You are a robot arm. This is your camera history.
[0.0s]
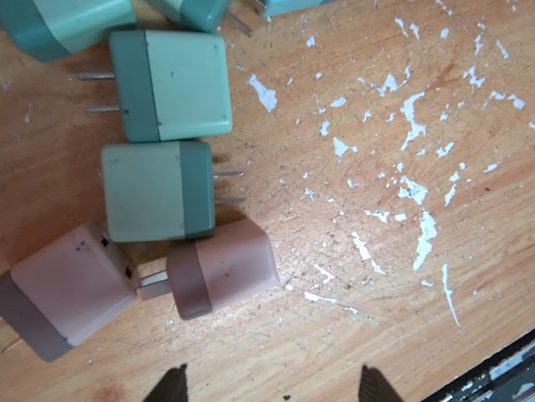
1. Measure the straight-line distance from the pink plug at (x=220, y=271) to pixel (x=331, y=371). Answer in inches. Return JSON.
{"result_in": 4.8}
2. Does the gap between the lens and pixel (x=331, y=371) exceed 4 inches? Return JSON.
{"result": true}
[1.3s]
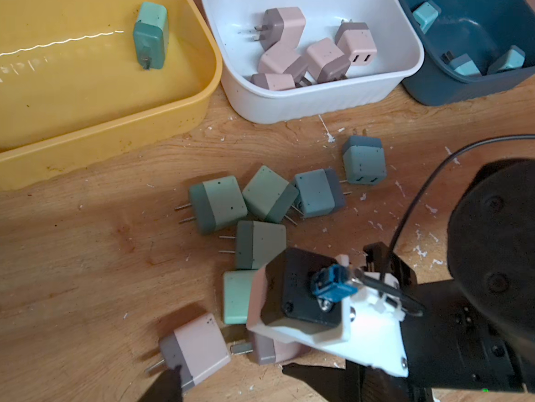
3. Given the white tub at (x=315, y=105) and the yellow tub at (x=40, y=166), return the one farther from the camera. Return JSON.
{"result": "white tub"}
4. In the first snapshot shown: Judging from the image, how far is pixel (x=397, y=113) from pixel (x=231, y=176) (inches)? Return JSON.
{"result_in": 4.3}
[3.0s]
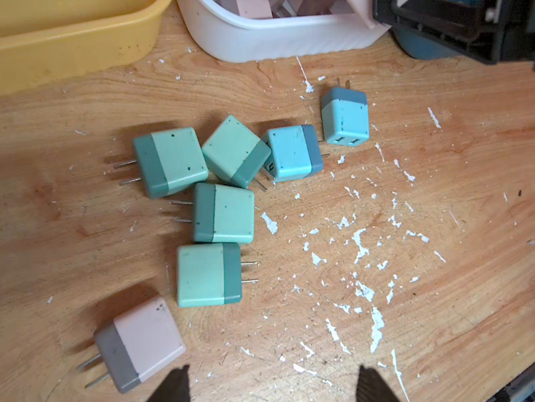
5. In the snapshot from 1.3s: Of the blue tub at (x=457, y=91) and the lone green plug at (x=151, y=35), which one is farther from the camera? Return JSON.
{"result": "blue tub"}
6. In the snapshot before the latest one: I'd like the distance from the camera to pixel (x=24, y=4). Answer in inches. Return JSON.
{"result_in": 11.2}
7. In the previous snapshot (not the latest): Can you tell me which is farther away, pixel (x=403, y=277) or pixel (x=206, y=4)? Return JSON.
{"result": "pixel (x=206, y=4)"}
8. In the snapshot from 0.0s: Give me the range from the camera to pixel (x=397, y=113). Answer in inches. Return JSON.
{"result_in": 7.4}
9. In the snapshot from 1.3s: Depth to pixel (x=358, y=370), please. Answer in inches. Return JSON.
{"result_in": 6.0}
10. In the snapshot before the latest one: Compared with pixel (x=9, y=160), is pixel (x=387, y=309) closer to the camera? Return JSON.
{"result": true}
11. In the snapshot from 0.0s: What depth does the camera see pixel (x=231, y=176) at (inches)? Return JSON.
{"result_in": 6.6}
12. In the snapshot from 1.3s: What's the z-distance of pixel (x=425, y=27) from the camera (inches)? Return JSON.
{"result_in": 17.2}
